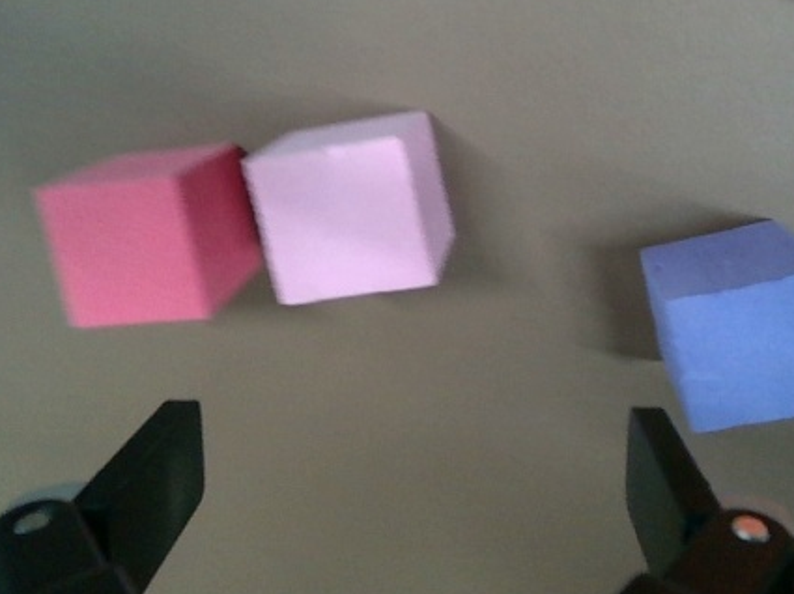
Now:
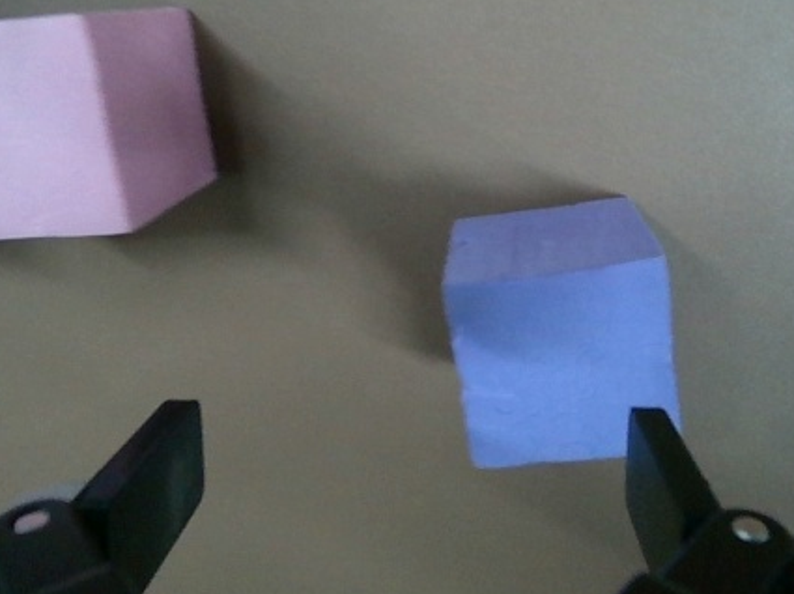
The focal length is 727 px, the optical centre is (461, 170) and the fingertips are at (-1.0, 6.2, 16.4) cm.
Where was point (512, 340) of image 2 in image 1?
[716, 336]
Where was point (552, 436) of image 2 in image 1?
[750, 404]
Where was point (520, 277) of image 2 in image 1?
[719, 290]
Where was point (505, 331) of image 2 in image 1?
[711, 330]
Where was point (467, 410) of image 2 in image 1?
[687, 390]
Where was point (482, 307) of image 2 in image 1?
[693, 313]
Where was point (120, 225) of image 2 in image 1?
[427, 279]
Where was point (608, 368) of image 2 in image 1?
[790, 351]
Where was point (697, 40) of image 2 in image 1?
out of view
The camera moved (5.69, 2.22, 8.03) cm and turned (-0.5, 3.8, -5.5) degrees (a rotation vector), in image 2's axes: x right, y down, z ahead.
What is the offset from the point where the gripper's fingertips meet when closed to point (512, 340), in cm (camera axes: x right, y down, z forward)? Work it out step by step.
In image 1: (716, 336)
Lens distortion: small
Without the rotation = (716, 336) rotated by (0.5, -3.8, 5.5) degrees = (646, 347)
Shift in x = 646 - 512 = 134 px
Pixels from centre = 646 - 461 = 185 px
Depth = (focal length * move right - pixels from centre * move ahead) / shift = (727 * 5.69 - 185 * 8.03) / 134 = (4136.63 - 1485.55) / 134 = 2651.08 / 134 = 19.8 cm
Right of the camera = (x - centre x) * depth / focal length = (512 - 461) * 19.8 / 727 = 1.4 cm
Down from the camera = (y - centre y) * depth / focal length = (340 - 170) * 19.8 / 727 = 4.6 cm
Offset = (right, down, depth) - fingertips = (1.4, 4.6, 19.8) - (-1.0, 6.2, 16.4) = (2.4, -1.6, 3.4) cm
Between the fingers? no
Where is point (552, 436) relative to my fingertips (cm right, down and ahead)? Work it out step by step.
In image 1: (750, 404)
Lens distortion: small
Without the rotation = (750, 404) rotated by (0.5, -3.8, 5.5) degrees = (672, 415)
Shift in x = 672 - 552 = 120 px
Pixels from centre = 672 - 461 = 211 px
Depth = (focal length * move right - pixels from centre * move ahead) / shift = (727 * 5.69 - 211 * 8.03) / 120 = (4136.63 - 1694.33) / 120 = 2442.3 / 120 = 20.4 cm
Right of the camera = (x - centre x) * depth / focal length = (552 - 461) * 20.4 / 727 = 2.6 cm
Down from the camera = (y - centre y) * depth / focal length = (436 - 170) * 20.4 / 727 = 7.5 cm
Offset = (right, down, depth) - fingertips = (2.6, 7.5, 20.4) - (-1.0, 6.2, 16.4) = (3.6, 1.3, 4.0) cm
Between the fingers? no
